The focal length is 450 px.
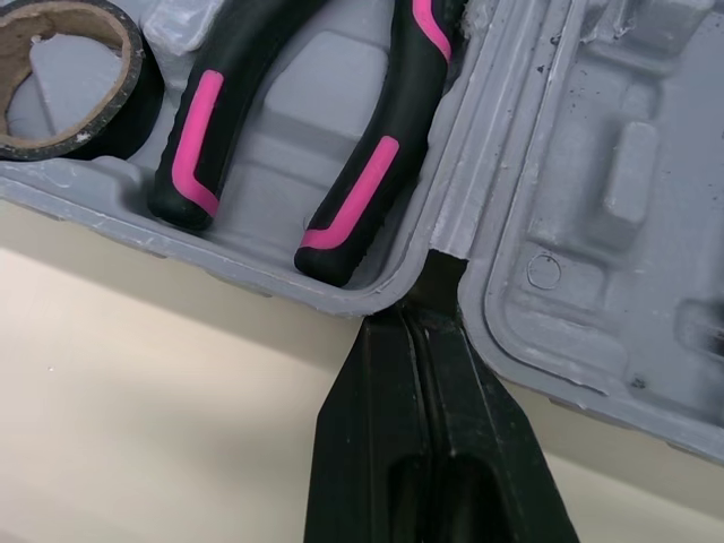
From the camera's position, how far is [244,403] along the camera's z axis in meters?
0.100

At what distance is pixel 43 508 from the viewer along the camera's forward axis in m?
0.096

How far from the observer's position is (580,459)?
0.322ft

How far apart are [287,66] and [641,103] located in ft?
0.284

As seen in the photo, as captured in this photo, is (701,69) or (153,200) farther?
(701,69)

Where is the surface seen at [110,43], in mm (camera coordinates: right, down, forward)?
(-60, -53, 102)

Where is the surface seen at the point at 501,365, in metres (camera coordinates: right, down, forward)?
(0.023, 0.017, 0.077)

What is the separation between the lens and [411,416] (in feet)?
0.197

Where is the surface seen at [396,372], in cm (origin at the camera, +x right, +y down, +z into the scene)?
(0.5, 1.6, 7.0)

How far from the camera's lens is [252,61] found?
0.096m

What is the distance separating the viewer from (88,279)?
0.105 meters

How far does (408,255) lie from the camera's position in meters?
0.081

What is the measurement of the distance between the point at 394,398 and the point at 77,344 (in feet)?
0.270

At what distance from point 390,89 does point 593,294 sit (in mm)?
63

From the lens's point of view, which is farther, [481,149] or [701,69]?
[701,69]

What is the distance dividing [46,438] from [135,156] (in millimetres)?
68

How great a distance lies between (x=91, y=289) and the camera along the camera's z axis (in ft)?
0.343

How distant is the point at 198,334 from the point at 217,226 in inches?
1.01

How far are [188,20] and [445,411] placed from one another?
0.319 feet

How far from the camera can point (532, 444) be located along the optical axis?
0.199 feet
